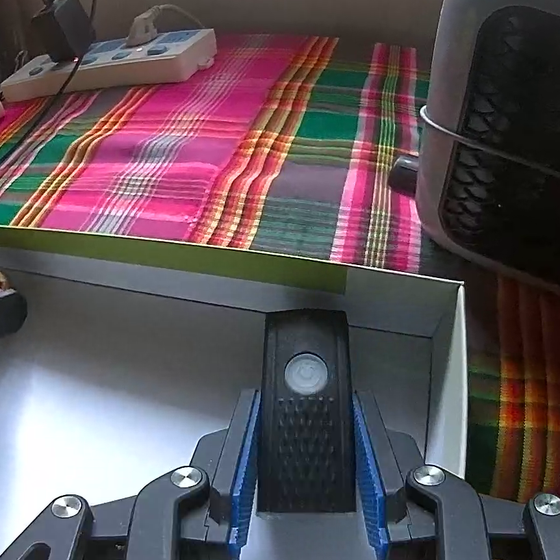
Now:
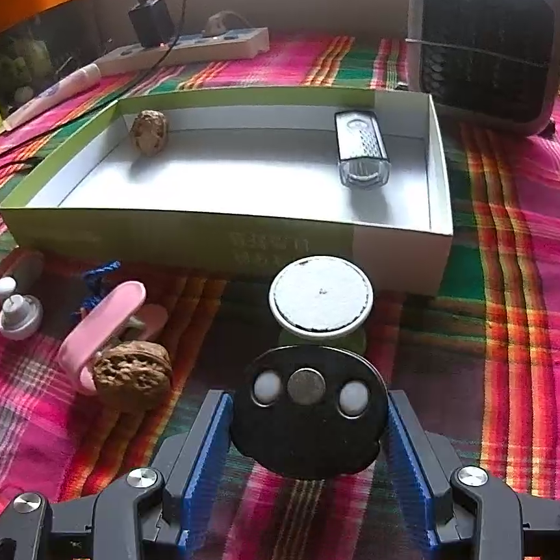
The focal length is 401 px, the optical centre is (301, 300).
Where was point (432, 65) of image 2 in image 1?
[471, 186]
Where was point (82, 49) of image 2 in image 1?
[2, 57]
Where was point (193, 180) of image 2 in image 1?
[42, 426]
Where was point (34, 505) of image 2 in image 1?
on the gripper
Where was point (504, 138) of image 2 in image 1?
out of view
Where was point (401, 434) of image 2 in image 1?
on the gripper
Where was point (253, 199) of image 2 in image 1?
hidden
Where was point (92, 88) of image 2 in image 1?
out of view
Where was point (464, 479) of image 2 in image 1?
on the gripper
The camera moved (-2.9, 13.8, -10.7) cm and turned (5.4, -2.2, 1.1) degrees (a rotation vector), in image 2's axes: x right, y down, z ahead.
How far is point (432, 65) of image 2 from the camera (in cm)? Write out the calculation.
In image 1: (471, 186)
Lens distortion: too large to triangulate
Estimated depth ~ 24.1 cm
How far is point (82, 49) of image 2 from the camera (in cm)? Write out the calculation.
In image 1: (2, 57)
Lens distortion: too large to triangulate
Estimated depth ~ 51.5 cm
